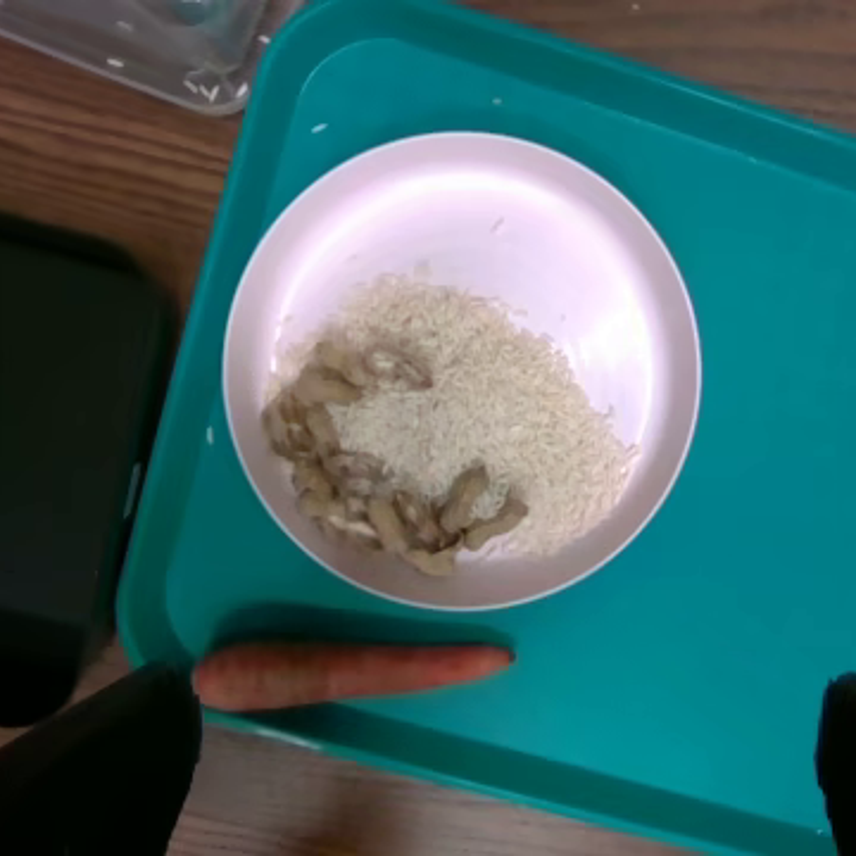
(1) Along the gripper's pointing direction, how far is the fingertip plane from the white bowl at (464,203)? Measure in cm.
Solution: approx. 24.6 cm
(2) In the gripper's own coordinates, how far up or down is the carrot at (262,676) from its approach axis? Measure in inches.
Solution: 5.7 in down
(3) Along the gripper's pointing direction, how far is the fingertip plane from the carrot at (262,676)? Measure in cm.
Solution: approx. 15.6 cm
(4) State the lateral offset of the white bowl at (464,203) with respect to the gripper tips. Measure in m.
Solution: 0.018 m to the left
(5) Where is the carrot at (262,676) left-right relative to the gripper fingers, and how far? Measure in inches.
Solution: 3.8 in to the left
